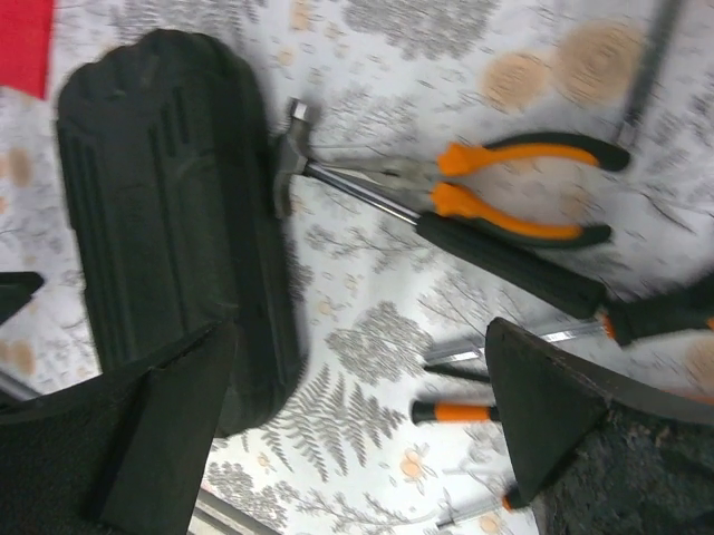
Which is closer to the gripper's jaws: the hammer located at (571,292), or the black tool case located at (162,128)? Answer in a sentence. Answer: The answer is the hammer.
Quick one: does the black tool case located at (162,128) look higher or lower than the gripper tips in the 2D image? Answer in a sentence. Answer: The black tool case located at (162,128) is higher in the 2D image.
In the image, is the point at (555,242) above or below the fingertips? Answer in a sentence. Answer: In the image, the point at (555,242) is above the fingertips.
